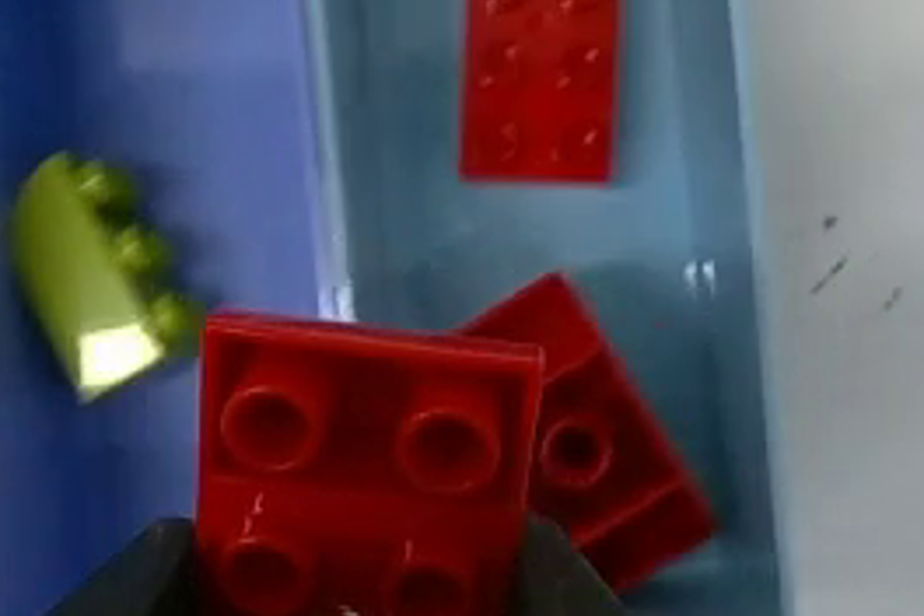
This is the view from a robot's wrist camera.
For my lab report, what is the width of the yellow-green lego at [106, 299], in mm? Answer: 30
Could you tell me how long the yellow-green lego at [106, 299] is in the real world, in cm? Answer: 4.7
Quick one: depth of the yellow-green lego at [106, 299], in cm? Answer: 28.0
